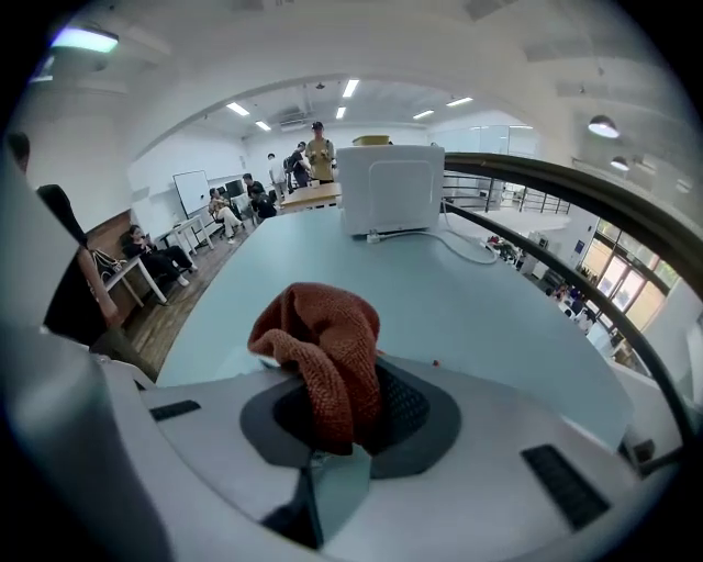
**Is it the rust-red cloth at column 324, row 357 or the surface at column 260, row 287 that's farther from the camera? Use a full sentence.**
In terms of distance to the camera, between the rust-red cloth at column 324, row 357 and the surface at column 260, row 287 the larger belongs to the surface at column 260, row 287.

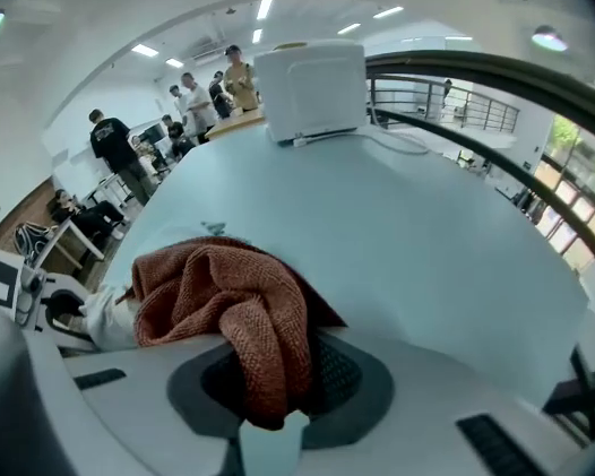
**Is it the surface at column 413, row 156 or the rust-red cloth at column 231, row 301 that's farther from the camera? Use a full sentence.**
In terms of distance to the camera, between the surface at column 413, row 156 and the rust-red cloth at column 231, row 301 the larger belongs to the surface at column 413, row 156.

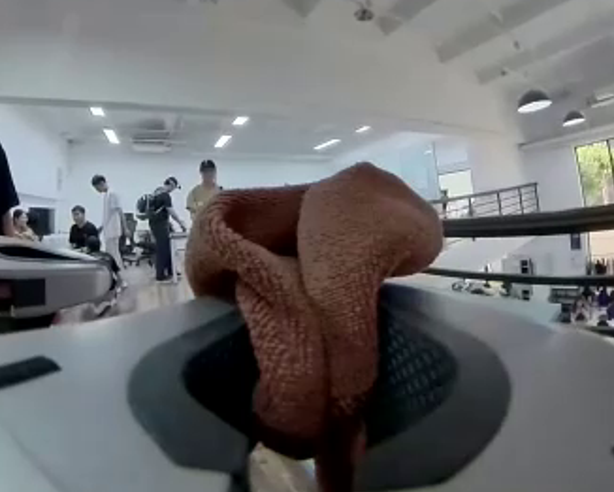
**Is it the crumpled rust-brown cloth at column 311, row 257 or the surface at column 89, row 100 that's farther from the camera? Use a full sentence.**
In terms of distance to the camera, between the crumpled rust-brown cloth at column 311, row 257 and the surface at column 89, row 100 the larger belongs to the surface at column 89, row 100.

